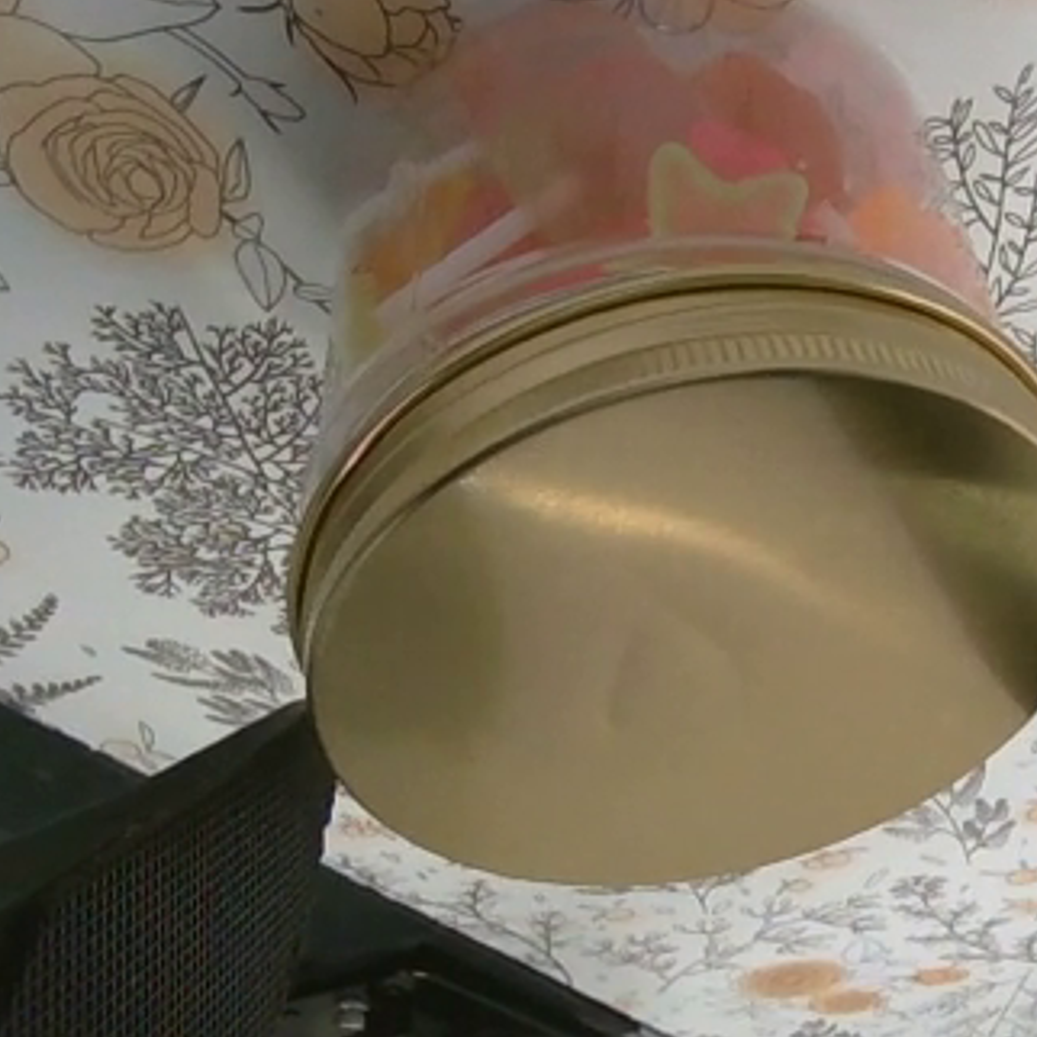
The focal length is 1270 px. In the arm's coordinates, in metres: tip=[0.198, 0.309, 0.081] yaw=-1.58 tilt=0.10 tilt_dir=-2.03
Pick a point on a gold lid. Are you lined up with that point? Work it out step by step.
Gold lid: at (710, 571)
Where the gripper would land: (694, 724)
Offset right in the picture ≈ 0.001 m
Offset up in the picture ≈ 0.039 m
Picture right, in the arm's axes = (cos(yaw), sin(yaw)) = (cos(-1.58), sin(-1.58)) = (-0.009, -1.000)
Picture up, in the arm's axes = (-sin(yaw), cos(yaw)) = (1.000, -0.009)
Move = offset right × picture right + offset up × picture up = 0.001 × (-0.009, -1.000) + 0.039 × (1.000, -0.009) = (0.039, -0.001) m
New position = tip + move = (0.198, 0.309) + (0.039, -0.001) = (0.237, 0.308) m
Distance to move = √(0.039² + (-0.001)²) = 0.039 m
Lined up (within 0.02 m)? 0.039 ≥ 0.02, so no
